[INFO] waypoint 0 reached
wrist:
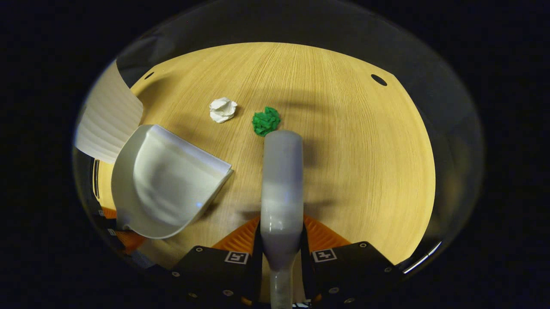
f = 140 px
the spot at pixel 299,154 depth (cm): 12.2
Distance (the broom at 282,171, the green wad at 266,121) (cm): 8.6
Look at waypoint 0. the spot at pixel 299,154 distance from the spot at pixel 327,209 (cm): 9.4
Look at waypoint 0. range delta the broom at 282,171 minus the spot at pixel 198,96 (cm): -8.9
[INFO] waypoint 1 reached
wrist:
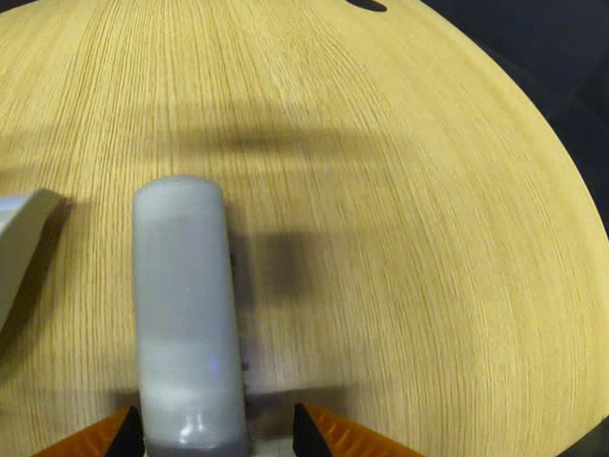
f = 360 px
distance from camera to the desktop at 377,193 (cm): 21.0
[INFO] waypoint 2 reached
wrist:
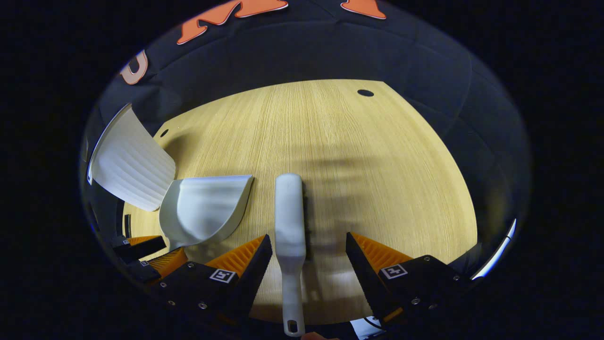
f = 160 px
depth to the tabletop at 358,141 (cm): 28.0
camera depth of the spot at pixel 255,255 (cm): 10.4
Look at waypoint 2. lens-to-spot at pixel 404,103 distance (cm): 35.7
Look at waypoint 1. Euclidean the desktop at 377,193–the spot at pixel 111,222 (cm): 15.5
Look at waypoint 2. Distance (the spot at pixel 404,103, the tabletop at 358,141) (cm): 29.7
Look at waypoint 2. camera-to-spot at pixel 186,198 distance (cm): 23.8
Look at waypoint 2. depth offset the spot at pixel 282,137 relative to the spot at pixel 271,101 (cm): -9.5
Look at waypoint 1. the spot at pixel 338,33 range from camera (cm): 29.2
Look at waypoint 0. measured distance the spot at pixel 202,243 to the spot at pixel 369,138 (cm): 30.9
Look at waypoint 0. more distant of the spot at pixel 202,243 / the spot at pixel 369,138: spot at pixel 369,138
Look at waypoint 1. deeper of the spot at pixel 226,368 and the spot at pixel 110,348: spot at pixel 110,348
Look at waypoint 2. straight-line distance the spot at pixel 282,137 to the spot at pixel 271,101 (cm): 19.3
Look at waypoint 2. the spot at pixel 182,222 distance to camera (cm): 21.3
